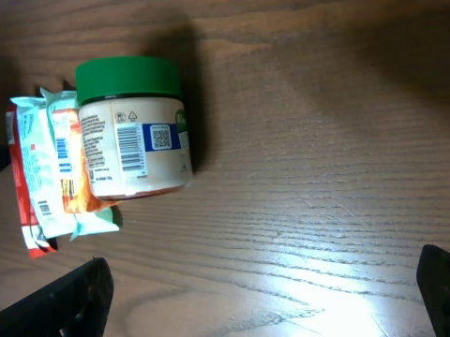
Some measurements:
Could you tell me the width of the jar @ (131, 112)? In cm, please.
6.2
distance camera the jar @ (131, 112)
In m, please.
0.180
